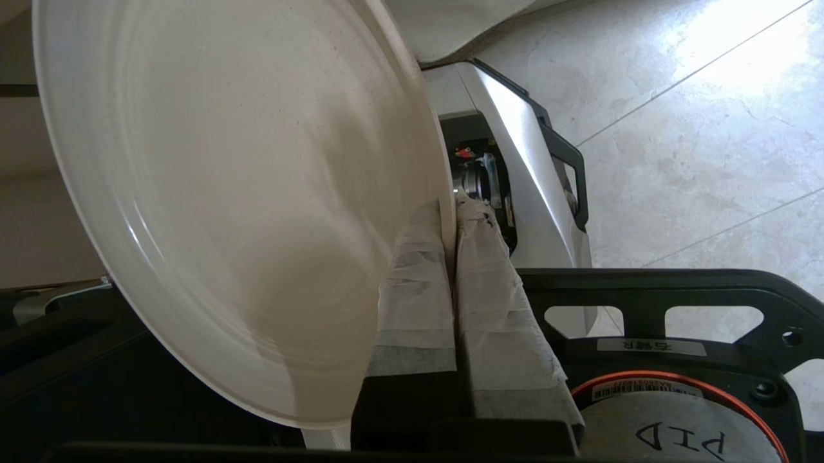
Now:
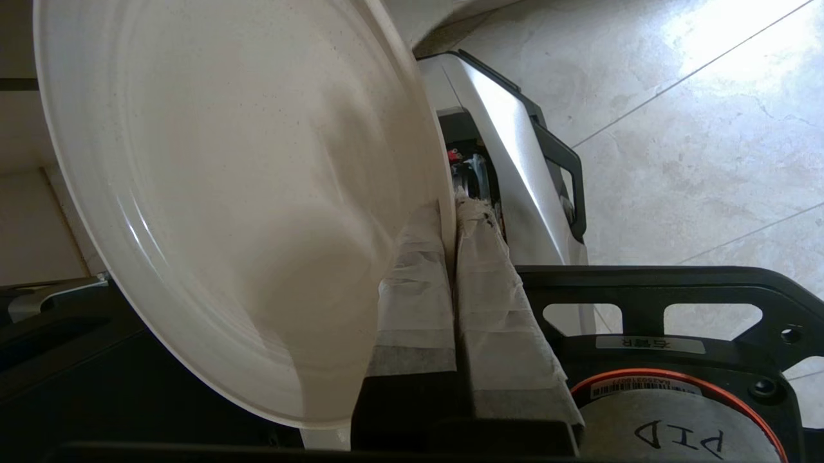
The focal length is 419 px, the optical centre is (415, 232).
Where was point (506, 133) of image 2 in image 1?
[516, 133]
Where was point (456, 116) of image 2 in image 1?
[470, 117]
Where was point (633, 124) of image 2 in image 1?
[631, 125]
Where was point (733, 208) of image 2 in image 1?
[723, 201]
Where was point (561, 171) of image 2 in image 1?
[565, 167]
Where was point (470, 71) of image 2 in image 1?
[483, 76]
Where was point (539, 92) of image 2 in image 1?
[545, 96]
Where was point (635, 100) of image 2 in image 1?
[632, 103]
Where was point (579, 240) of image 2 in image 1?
[582, 230]
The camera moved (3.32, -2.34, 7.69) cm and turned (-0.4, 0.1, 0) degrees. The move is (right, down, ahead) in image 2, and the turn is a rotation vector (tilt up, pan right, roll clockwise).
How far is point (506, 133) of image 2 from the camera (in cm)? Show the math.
Match in image 1: (516, 133)
Lens distortion: small
With the camera's turn undone = (516, 133) rotated by (0.4, -0.1, 0) degrees = (515, 130)
Shift in x = 515 - 506 = 9 px, too small to triangulate
Depth: about 69.0 cm
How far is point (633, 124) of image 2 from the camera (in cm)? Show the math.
Match in image 1: (631, 125)
Lens distortion: small
With the camera's turn undone = (631, 125) rotated by (0.4, -0.1, 0) degrees = (630, 122)
Shift in x = 630 - 633 = -3 px, too small to triangulate
Depth: about 81.9 cm
